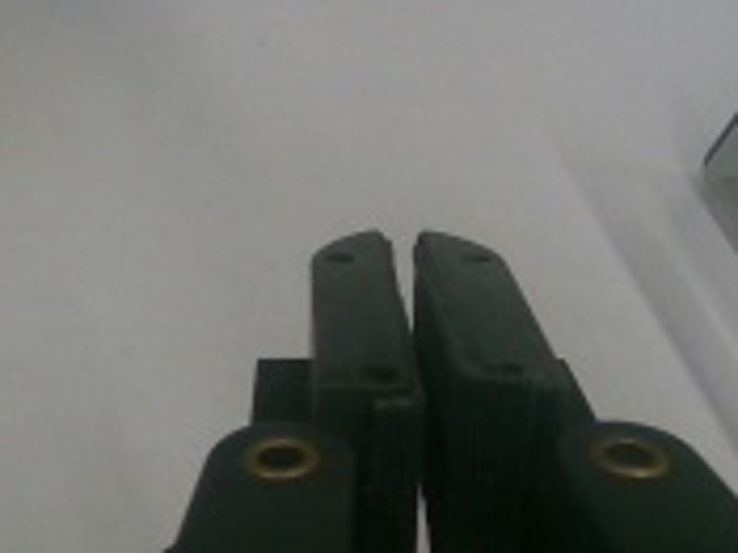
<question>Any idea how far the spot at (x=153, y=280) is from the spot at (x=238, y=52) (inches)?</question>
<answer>2.5 inches</answer>
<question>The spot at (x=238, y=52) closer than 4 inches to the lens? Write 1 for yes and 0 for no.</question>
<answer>0</answer>
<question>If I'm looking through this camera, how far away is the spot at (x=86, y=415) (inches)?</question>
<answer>6.7 inches</answer>
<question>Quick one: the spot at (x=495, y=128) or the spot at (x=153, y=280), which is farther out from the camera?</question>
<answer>the spot at (x=495, y=128)</answer>
